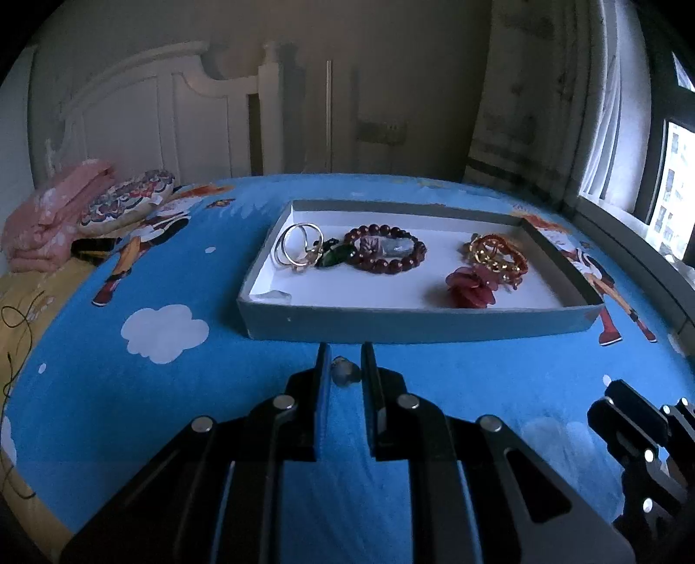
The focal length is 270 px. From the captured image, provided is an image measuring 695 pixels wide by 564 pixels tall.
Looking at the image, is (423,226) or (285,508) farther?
(423,226)

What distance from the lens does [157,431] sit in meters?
0.107

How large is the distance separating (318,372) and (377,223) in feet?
0.736

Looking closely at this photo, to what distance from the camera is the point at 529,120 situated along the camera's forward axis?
1.672 feet

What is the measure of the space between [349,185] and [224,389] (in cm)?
38.2

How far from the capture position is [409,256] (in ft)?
0.770

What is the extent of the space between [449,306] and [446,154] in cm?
90.8

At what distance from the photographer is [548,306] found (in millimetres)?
198

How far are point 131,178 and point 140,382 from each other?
92.6cm

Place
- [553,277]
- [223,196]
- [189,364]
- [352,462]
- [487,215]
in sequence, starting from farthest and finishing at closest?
1. [223,196]
2. [487,215]
3. [553,277]
4. [189,364]
5. [352,462]

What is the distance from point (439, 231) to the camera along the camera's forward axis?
29.7 cm

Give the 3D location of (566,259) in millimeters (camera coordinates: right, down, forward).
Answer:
(232, -28, 211)

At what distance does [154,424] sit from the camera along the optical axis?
0.362 ft

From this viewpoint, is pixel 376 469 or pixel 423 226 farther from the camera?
pixel 423 226

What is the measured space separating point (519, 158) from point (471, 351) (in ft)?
2.311

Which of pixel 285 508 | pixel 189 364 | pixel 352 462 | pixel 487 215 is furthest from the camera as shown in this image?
pixel 487 215

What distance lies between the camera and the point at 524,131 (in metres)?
0.532

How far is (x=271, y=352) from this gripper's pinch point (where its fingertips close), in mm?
57

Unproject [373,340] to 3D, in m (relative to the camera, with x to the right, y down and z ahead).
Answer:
(0.017, 0.035, 0.165)

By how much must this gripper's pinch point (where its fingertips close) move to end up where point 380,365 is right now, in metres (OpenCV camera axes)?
(0.021, 0.013, 0.026)

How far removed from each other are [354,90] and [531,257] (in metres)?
0.839

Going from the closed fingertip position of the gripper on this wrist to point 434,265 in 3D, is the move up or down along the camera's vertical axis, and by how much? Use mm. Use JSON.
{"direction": "up", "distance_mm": 53}

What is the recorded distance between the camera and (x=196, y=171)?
86.9cm

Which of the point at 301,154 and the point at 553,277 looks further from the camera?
the point at 301,154

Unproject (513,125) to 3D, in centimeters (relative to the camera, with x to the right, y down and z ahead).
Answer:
(46.2, -44.5, 53.7)

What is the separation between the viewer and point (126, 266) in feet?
0.777

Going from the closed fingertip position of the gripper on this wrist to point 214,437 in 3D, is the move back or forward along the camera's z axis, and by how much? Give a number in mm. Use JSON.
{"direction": "back", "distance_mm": 66}
